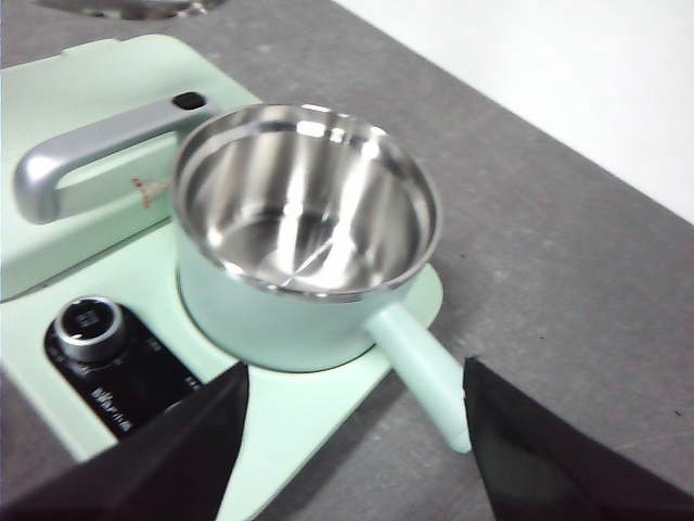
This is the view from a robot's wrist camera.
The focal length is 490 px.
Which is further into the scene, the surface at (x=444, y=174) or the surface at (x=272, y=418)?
That would be the surface at (x=444, y=174).

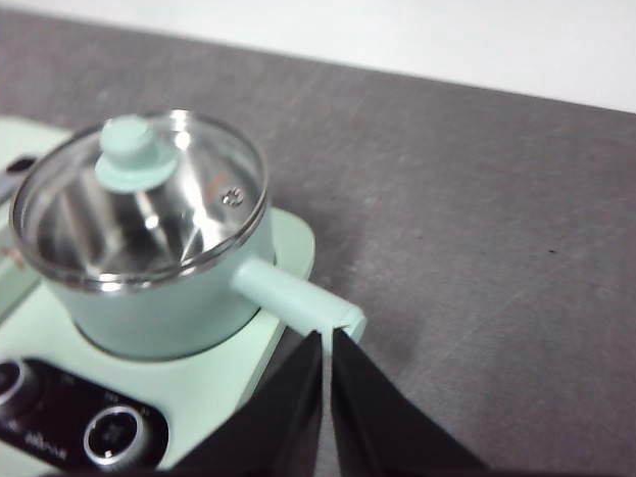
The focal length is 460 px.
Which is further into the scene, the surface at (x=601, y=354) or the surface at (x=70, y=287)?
That would be the surface at (x=601, y=354).

